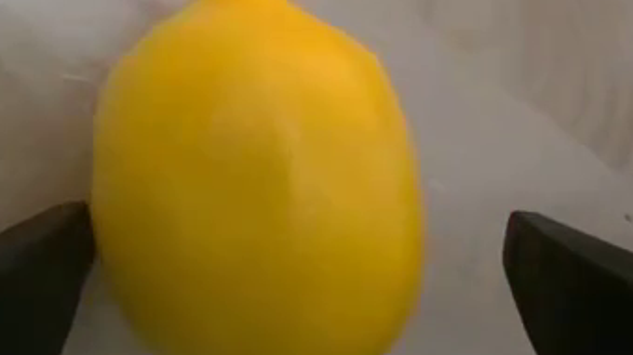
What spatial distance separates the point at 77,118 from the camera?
0.112 m

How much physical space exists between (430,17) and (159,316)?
0.328 feet

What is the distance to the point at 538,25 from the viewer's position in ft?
0.554

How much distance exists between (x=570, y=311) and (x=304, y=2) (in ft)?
0.265

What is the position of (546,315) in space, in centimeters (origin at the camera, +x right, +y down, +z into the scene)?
(3.5, 2.1, 10.0)

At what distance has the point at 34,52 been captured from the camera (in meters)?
0.107

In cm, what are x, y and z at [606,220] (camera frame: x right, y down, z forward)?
(8.5, 1.2, 19.0)

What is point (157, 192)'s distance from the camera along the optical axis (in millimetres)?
87

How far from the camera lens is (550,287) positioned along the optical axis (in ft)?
0.324

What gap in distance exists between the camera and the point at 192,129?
8.5cm

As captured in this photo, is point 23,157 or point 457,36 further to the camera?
point 457,36

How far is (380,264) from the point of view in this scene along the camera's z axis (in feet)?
0.300

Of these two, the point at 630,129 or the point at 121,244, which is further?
the point at 630,129

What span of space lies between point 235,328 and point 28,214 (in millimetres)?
50

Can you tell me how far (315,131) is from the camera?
0.283ft

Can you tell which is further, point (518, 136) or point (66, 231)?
point (518, 136)

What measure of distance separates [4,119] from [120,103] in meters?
0.031
